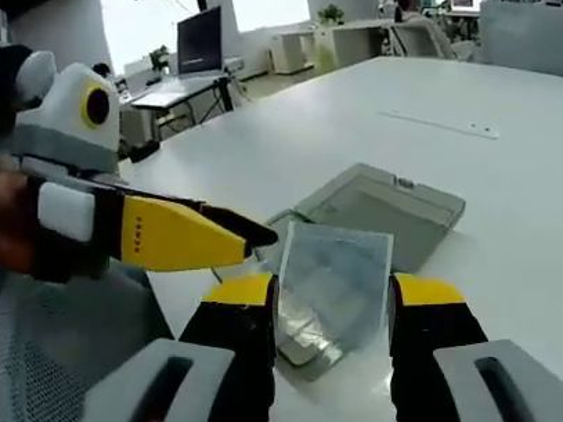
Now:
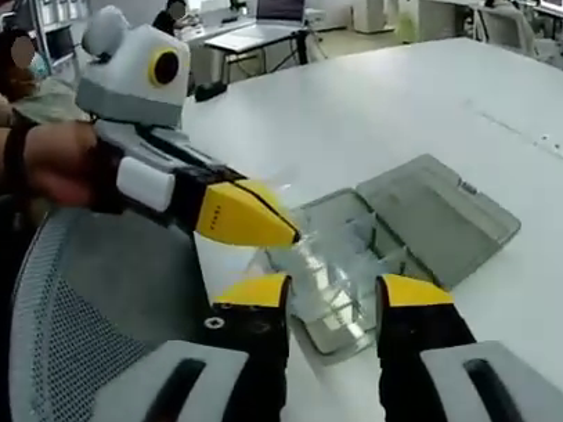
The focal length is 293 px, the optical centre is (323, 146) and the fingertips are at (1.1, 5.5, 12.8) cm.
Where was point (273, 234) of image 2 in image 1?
[218, 248]
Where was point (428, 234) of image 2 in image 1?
[373, 234]
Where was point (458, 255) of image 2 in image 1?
[408, 244]
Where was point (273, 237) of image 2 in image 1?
[219, 252]
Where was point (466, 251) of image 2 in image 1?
[418, 240]
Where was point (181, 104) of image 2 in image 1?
[116, 153]
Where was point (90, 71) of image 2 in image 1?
[23, 115]
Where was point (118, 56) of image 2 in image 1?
[49, 95]
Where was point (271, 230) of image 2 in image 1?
[216, 242]
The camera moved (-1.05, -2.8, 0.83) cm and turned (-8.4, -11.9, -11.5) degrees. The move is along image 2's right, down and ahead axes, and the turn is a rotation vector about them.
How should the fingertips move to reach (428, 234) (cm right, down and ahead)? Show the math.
Match in image 1: (373, 234)
Lens distortion: too large to triangulate
Estimated depth ≈ 26.8 cm
Right of the camera ≈ 10.4 cm
Down from the camera ≈ 8.7 cm
Offset = (right, down, depth) - fingertips = (10.4, 8.7, 26.8) - (1.1, 5.5, 12.8) = (9.3, 3.2, 14.0) cm
Would the fingertips close on that exact spot? no
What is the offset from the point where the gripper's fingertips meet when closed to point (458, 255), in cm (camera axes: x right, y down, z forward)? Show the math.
Match in image 1: (408, 244)
Lens distortion: too large to triangulate
Estimated depth ≈ 24.0 cm
Right of the camera ≈ 12.7 cm
Down from the camera ≈ 10.2 cm
Offset = (right, down, depth) - fingertips = (12.7, 10.2, 24.0) - (1.1, 5.5, 12.8) = (11.6, 4.7, 11.2) cm
Would the fingertips close on that exact spot? no
